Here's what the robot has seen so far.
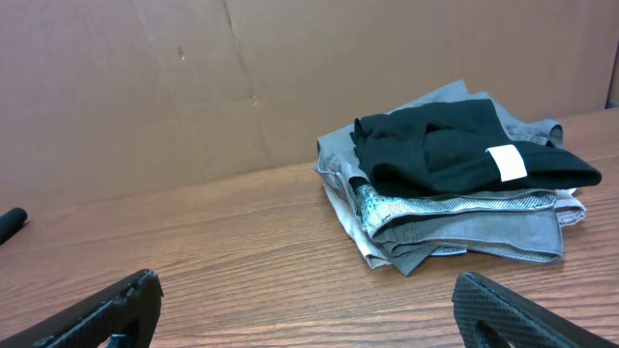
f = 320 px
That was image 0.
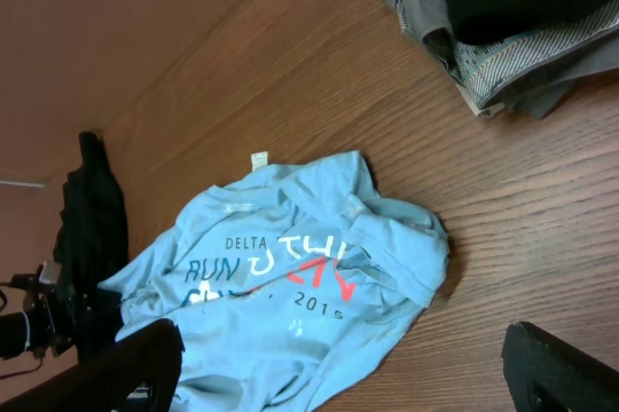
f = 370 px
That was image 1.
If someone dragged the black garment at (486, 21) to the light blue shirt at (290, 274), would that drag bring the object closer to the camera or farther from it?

farther

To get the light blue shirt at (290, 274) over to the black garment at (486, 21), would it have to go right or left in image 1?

right

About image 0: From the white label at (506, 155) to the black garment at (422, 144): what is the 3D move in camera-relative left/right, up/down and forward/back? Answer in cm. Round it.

left 7 centimeters, then up 1 centimeter, then forward 3 centimeters

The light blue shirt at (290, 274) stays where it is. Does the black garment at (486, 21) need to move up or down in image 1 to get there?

down

